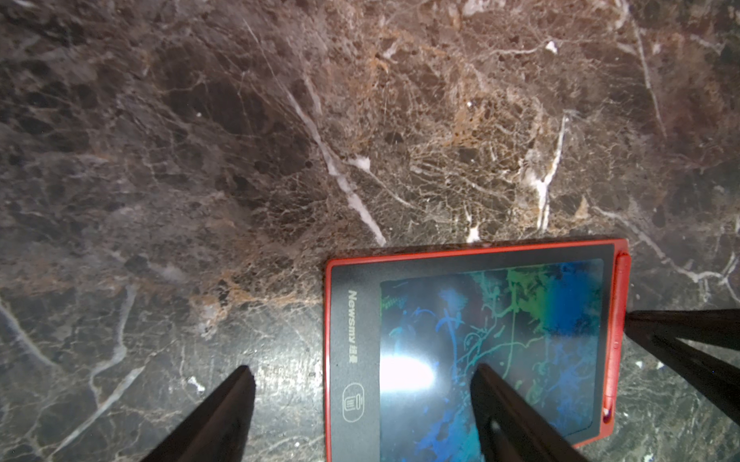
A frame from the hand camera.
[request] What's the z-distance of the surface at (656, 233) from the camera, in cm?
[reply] Around 22.0 cm.
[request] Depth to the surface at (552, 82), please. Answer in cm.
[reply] Around 17.3 cm.
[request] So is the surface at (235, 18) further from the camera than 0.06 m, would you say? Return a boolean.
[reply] True
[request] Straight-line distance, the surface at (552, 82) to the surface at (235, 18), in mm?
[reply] Around 183 mm.
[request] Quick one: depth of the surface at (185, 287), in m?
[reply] Around 0.117 m.
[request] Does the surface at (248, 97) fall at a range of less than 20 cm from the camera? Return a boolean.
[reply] True
